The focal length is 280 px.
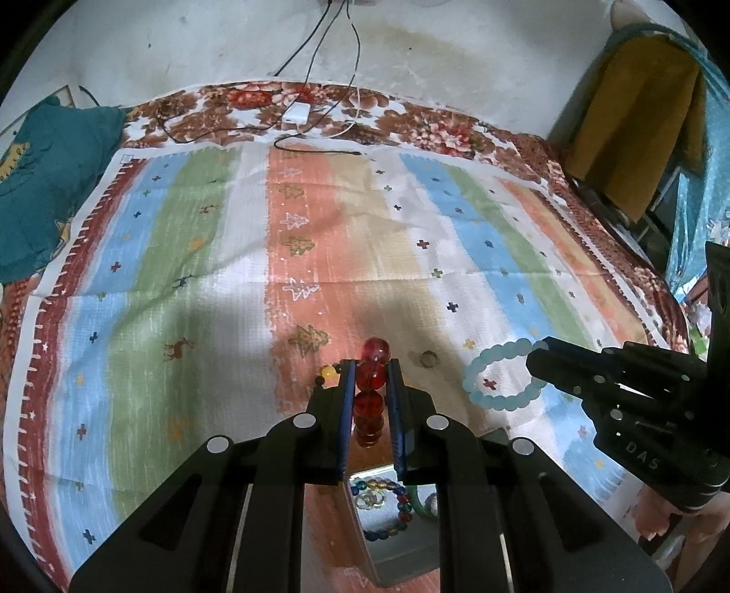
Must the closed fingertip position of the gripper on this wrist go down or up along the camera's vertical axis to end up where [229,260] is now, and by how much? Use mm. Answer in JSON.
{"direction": "up", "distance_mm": 84}

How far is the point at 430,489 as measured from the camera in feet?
0.701

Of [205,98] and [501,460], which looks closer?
[501,460]

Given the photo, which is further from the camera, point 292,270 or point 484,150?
point 484,150

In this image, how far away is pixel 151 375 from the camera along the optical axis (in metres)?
0.207

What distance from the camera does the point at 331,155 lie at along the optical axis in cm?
53.6

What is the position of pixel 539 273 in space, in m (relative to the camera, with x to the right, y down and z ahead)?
(0.329, -0.054, 0.473)

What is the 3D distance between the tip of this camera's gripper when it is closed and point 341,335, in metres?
0.169

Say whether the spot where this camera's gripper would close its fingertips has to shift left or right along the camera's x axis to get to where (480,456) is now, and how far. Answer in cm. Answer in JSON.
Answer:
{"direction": "right", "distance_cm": 2.8}

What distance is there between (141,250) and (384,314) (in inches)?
13.64

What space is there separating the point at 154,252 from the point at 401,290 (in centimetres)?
34.1

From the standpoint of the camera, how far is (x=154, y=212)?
0.333m

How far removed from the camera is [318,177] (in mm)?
472

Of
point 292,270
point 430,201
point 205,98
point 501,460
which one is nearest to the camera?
point 501,460

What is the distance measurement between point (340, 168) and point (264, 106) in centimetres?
39.4

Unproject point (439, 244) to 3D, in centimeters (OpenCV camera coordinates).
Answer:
(11.0, -8.9, 42.9)

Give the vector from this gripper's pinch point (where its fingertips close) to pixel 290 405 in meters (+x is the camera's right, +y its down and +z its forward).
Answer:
(-0.072, 0.060, 0.105)

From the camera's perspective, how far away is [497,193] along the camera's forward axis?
0.656 meters

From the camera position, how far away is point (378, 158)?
583mm

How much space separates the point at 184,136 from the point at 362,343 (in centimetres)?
65.1

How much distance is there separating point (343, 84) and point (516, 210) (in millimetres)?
668

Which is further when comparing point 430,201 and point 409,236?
point 430,201

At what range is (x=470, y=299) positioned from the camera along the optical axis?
374 millimetres

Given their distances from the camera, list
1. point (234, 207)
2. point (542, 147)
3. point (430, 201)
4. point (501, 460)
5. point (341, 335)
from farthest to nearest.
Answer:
point (542, 147), point (430, 201), point (234, 207), point (341, 335), point (501, 460)

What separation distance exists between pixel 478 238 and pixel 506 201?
0.282 metres

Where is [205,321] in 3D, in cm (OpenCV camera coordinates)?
(-17.4, 2.2, 26.1)

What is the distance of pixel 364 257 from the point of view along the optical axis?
1.232ft
